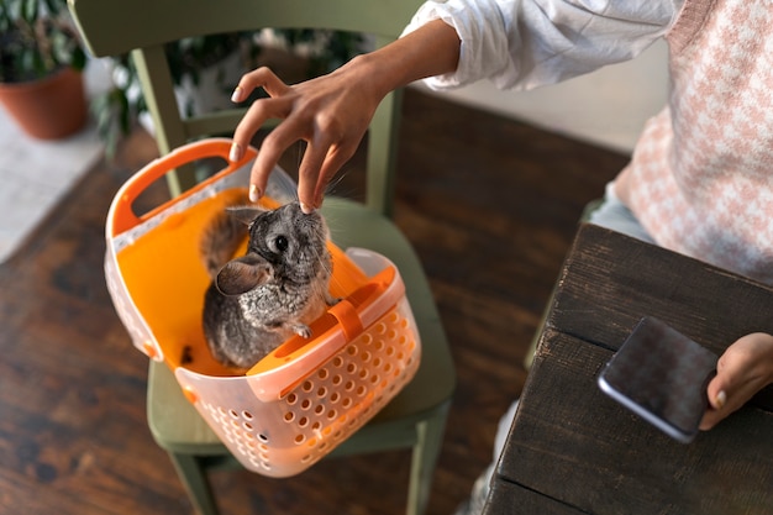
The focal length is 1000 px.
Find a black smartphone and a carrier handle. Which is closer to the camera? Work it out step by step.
Black smartphone: pixel (661, 378), depth ~ 80.9 cm
Carrier handle: pixel (161, 169), depth ~ 106.1 cm
Depths: 80.9 < 106.1
Closer to the camera: black smartphone
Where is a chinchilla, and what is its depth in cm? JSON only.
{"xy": [263, 280], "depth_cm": 97.6}
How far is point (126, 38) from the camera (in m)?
1.04
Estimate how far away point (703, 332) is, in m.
0.87
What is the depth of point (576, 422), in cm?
82.6
